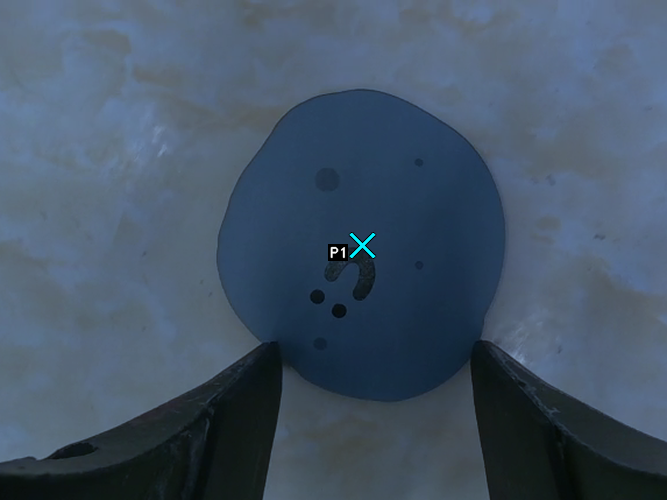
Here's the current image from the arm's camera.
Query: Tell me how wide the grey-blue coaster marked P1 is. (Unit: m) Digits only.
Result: 0.08
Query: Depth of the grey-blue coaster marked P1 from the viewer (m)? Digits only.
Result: 0.15
